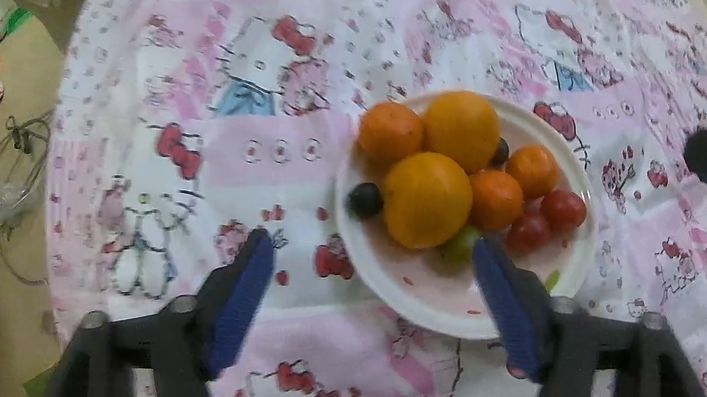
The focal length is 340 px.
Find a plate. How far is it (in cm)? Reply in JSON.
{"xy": [439, 296], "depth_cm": 20.3}
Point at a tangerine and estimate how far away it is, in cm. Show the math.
Position in the image: (460, 122)
Endpoints: (428, 107), (496, 147)
Size in pixels = √((496 - 428)² + (147 - 107)²) = 79 px
Actual size ≈ 5.8 cm
Distance = focal length · actual size / size in pixels = 340 · 5.8 / 79 = 25.0 cm
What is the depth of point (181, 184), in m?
0.216
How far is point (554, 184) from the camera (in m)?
0.233
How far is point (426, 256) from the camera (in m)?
0.225
